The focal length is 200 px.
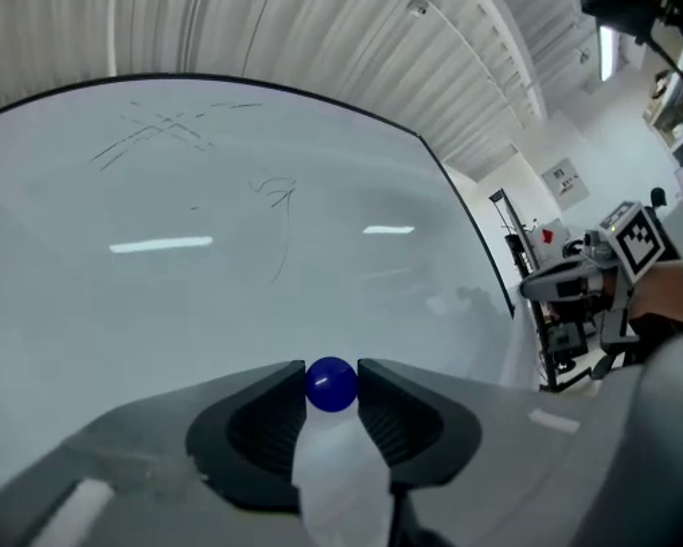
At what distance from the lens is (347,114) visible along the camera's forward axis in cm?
34.0

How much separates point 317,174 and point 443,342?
10.19 inches

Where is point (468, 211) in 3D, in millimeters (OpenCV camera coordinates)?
(318, -147, 452)

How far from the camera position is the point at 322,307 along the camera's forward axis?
17.3 cm

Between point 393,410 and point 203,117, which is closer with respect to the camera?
point 393,410

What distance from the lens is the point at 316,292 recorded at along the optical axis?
0.176 meters

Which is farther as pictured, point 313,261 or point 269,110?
point 269,110

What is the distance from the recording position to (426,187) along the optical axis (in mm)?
373

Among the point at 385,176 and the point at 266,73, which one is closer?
the point at 385,176

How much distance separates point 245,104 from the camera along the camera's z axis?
0.712ft

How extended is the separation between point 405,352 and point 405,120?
227.7cm

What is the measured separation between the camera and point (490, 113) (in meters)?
1.721

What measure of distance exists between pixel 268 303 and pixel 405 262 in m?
0.173

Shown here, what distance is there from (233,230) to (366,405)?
0.521 ft

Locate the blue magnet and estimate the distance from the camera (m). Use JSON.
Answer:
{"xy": [330, 385], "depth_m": 0.097}

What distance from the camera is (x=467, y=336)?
269mm

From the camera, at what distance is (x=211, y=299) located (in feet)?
0.427

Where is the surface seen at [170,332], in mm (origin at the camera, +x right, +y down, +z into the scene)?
(-114, 43, 108)
